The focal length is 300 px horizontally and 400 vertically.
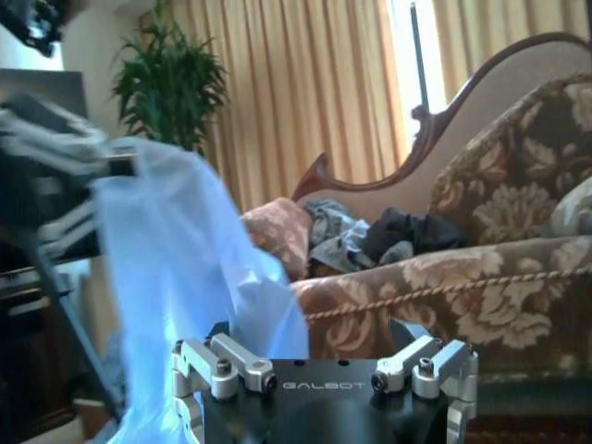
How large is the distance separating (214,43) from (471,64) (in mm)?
2103

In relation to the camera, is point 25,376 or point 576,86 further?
point 25,376

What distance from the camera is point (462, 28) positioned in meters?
2.092

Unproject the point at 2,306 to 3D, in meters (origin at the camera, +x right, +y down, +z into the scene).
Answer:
(-1.709, 0.342, 1.728)

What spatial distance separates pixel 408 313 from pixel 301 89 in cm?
202.9

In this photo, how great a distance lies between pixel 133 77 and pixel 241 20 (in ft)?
3.550

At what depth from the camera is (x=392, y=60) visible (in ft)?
7.262

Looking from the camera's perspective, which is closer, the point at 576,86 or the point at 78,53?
the point at 576,86

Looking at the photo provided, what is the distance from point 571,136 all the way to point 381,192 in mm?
823

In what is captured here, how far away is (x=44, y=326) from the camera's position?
185.2 centimetres

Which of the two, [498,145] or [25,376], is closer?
[498,145]

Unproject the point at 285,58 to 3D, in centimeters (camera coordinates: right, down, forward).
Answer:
(-11.2, -105.5, 250.3)

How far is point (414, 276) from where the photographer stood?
2.628 ft

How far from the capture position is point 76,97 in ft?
6.705

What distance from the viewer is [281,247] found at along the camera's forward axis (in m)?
1.114

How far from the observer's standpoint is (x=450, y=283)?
0.741 metres

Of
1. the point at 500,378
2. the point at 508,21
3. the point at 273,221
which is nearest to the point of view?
the point at 500,378

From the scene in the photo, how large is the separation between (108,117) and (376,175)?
2159 millimetres

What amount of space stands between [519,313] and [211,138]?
258.0 centimetres

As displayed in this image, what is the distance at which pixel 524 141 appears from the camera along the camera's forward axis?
1250 mm

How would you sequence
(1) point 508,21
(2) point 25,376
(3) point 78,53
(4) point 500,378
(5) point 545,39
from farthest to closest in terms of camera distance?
1. (3) point 78,53
2. (1) point 508,21
3. (2) point 25,376
4. (5) point 545,39
5. (4) point 500,378

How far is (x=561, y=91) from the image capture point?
1.243 m

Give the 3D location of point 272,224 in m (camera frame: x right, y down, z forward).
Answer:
(-0.103, -0.010, 1.171)
